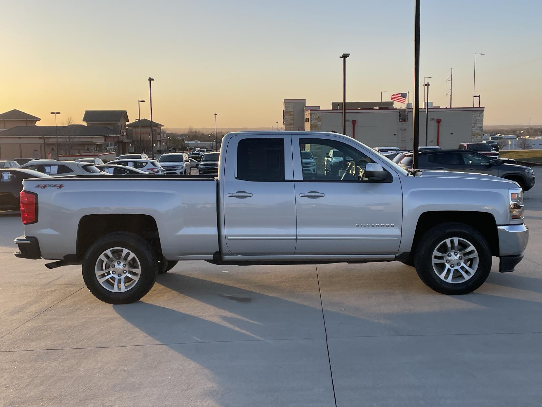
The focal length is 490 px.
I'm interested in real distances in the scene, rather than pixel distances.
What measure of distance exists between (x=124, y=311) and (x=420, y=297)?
3.69m

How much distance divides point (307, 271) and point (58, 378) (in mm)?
4243

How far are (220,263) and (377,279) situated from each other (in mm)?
2374

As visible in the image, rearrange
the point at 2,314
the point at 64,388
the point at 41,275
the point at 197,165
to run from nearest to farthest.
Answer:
the point at 64,388 → the point at 2,314 → the point at 41,275 → the point at 197,165

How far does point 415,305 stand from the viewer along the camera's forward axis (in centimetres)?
594

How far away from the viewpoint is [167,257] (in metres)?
6.29

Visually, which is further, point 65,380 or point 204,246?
point 204,246

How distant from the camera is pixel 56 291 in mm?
6836

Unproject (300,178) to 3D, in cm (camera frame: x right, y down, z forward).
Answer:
(37, -31, 615)

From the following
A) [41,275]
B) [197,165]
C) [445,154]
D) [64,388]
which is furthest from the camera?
[197,165]

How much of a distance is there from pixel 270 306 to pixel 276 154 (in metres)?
1.90

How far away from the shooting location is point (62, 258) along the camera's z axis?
20.5 ft

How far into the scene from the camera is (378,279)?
7.12 meters

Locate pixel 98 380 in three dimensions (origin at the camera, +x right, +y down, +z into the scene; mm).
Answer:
(-1468, 1497, 4184)

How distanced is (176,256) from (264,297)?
49.2 inches

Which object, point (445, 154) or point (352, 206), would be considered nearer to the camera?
point (352, 206)

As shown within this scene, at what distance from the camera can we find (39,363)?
14.9ft

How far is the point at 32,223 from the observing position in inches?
241

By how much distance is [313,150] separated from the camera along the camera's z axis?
20.6ft

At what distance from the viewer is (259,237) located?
6113 mm

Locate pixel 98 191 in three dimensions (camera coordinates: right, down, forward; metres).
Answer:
(-2.14, -0.15, 6.11)

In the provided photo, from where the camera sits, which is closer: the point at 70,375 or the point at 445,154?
the point at 70,375

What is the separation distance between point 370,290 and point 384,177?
1.58m
